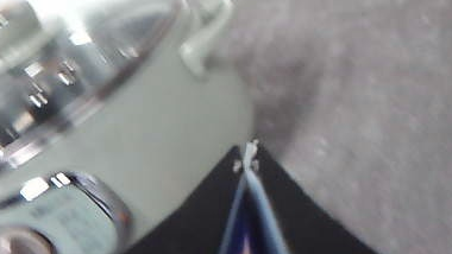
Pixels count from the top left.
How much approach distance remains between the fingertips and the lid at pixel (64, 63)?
It's 272 millimetres.

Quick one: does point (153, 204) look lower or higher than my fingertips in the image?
In the image, point (153, 204) appears lower than the fingertips.

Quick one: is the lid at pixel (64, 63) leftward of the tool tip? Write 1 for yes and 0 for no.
1

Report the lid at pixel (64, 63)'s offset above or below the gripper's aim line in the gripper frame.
Move the gripper 85 millimetres down.

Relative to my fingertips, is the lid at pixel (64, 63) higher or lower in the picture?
In the picture, the lid at pixel (64, 63) appears higher than the fingertips.

